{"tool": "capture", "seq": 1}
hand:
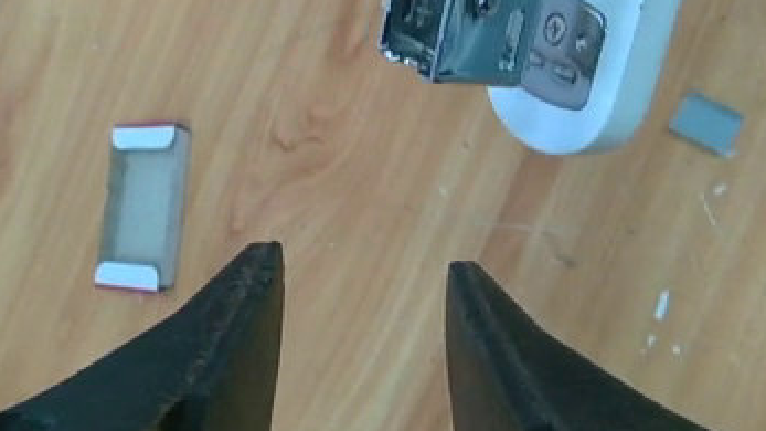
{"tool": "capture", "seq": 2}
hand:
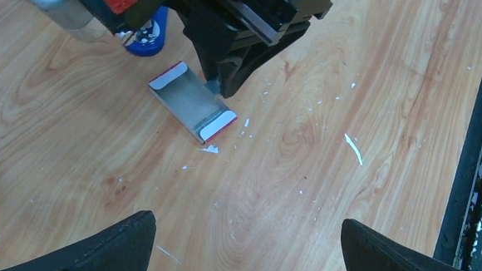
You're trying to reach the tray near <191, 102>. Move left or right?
left
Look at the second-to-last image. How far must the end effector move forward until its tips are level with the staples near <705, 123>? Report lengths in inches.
3.7
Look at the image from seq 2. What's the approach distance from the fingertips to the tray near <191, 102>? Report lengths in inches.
6.0
